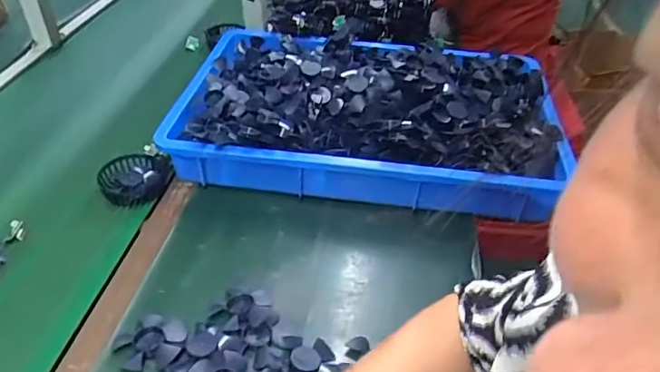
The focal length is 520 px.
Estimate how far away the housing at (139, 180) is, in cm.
75.4
